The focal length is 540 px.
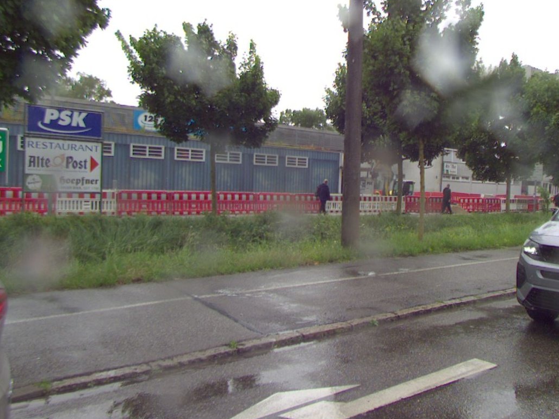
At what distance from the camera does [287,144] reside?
40.5m

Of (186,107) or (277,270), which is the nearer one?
(277,270)

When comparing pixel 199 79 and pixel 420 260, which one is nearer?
pixel 420 260

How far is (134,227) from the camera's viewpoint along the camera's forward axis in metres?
15.6

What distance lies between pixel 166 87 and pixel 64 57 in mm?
10675

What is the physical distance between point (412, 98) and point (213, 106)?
7300 mm

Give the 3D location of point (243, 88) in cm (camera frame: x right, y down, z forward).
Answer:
(-112, -370, 1707)

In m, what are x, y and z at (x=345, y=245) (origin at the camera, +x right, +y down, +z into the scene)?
(1.40, 0.74, 11.47)

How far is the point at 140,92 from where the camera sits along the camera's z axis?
1706cm

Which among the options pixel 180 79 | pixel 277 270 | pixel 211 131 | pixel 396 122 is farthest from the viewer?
pixel 211 131

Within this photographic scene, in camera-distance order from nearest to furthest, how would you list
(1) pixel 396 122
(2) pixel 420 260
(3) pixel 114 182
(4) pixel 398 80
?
1. (2) pixel 420 260
2. (4) pixel 398 80
3. (1) pixel 396 122
4. (3) pixel 114 182

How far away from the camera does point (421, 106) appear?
12141mm

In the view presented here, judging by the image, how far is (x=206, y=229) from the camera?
16.8 m

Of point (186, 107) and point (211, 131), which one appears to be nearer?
point (186, 107)

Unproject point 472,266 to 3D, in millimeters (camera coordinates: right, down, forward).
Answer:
(3685, 1040, 10184)

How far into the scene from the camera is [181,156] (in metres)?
34.8

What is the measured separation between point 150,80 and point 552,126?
13.2 metres

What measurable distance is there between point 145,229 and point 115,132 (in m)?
18.0

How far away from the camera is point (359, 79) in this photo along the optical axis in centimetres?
1135

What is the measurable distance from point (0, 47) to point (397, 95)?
27.5ft

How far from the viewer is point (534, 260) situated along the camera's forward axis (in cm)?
581

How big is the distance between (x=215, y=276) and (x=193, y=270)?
365 millimetres

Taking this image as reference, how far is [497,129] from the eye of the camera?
97.3 feet
